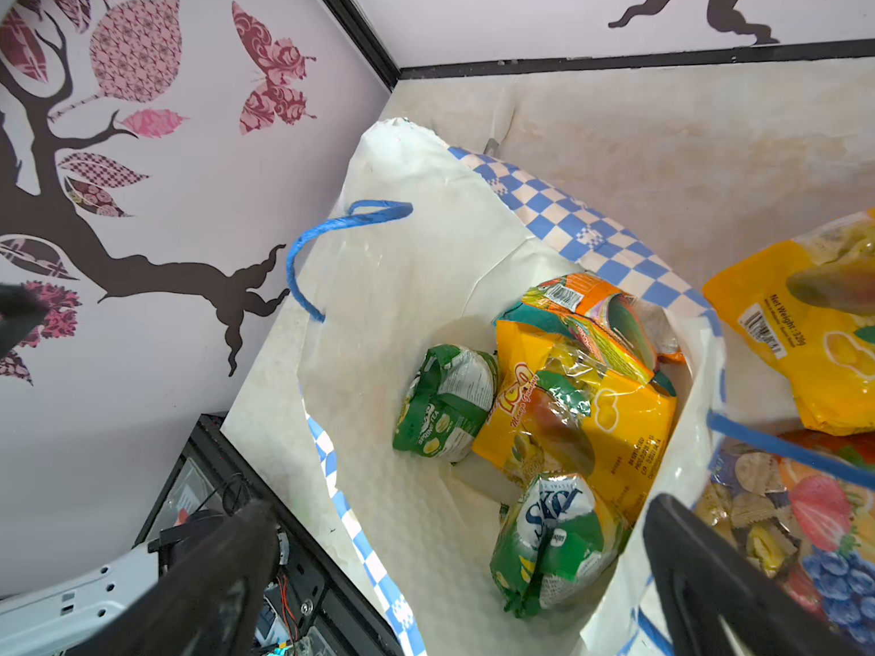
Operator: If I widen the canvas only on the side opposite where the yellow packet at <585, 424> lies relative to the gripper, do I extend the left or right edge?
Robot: Left.
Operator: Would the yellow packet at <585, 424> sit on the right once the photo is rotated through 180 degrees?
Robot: No.
